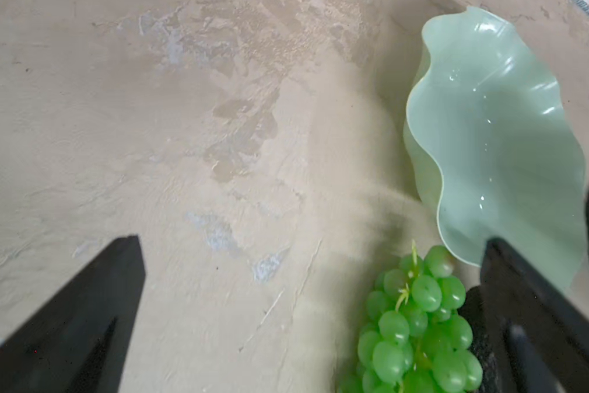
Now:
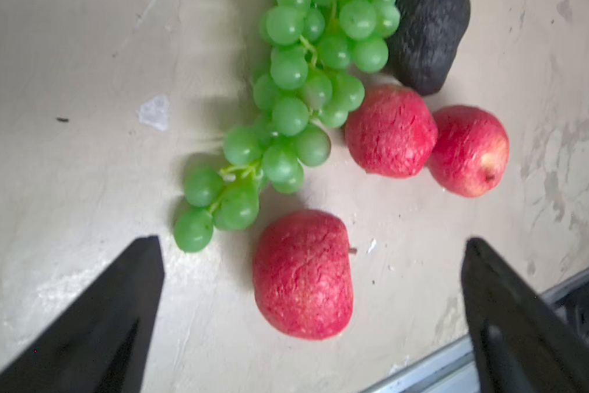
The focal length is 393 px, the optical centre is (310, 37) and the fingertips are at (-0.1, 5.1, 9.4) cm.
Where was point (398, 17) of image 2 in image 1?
[478, 369]
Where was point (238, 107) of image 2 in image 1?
out of view
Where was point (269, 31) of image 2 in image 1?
[374, 365]
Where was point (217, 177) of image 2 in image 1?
out of view
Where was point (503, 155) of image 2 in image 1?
out of view
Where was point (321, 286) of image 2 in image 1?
out of view
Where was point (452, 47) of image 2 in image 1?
out of view
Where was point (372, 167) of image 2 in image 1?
out of view
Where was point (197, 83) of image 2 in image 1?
[294, 389]
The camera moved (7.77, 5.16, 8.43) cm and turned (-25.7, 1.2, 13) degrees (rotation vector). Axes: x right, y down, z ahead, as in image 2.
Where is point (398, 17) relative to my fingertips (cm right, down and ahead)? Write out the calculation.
Same point in image 1: (478, 369)
Lens distortion: small, but non-square pixels can throw off triangulation
Estimated depth ≈ 20.6 cm
Right of the camera = (x - centre x) · depth / focal length = (398 - 310) · 20.6 / 393 = 4.6 cm
Down from the camera = (y - centre y) · depth / focal length = (17 - 37) · 20.6 / 393 = -1.0 cm
Offset = (right, down, depth) - fingertips = (4.6, -1.0, 20.6) - (-0.1, 5.1, 9.4) = (4.7, -6.1, 11.2) cm
Between the fingers? no
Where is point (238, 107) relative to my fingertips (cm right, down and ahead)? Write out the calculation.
Same point in image 1: out of view, so can't triangulate
Estimated depth ≈ 22.4 cm
Right of the camera ≈ -4.1 cm
Down from the camera ≈ 3.8 cm
Offset = (right, down, depth) - fingertips = (-4.1, 3.8, 22.4) - (-0.1, 5.1, 9.4) = (-4.0, -1.3, 13.0) cm
Between the fingers? no
